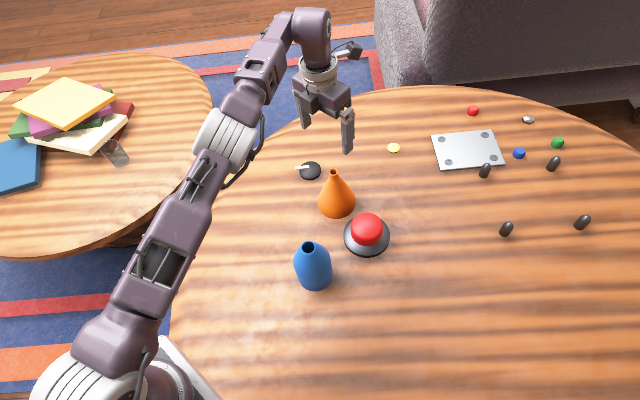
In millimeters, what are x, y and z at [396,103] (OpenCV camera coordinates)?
(217, -274, 1098)

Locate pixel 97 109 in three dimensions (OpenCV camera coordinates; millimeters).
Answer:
(-828, -337, 1439)

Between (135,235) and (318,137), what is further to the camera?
(135,235)

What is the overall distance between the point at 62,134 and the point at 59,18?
227.2cm

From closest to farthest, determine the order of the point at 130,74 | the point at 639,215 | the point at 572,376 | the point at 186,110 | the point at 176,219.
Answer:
the point at 176,219 → the point at 572,376 → the point at 639,215 → the point at 186,110 → the point at 130,74

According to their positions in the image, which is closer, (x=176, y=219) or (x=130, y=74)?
(x=176, y=219)

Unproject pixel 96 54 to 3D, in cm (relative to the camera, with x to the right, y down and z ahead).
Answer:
(-155.1, -101.0, 268.3)

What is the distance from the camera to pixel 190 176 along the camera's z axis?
0.482m

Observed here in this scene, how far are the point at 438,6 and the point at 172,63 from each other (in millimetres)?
1168

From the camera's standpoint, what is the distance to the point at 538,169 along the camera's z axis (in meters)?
0.932

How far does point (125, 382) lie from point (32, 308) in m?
1.661

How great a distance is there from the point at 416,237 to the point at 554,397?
375 mm

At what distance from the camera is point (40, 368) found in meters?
1.532

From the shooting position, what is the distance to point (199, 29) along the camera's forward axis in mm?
2782

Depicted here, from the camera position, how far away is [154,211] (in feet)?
4.447

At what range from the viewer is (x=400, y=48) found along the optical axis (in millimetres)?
1595

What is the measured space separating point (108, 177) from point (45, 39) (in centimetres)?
225.5

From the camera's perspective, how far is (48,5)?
3.176 meters

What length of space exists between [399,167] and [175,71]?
123.5cm

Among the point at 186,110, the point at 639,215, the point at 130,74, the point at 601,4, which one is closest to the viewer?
the point at 639,215

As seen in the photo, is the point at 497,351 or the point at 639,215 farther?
the point at 639,215

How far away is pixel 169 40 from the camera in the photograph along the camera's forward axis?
8.991ft

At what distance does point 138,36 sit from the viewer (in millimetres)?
2804
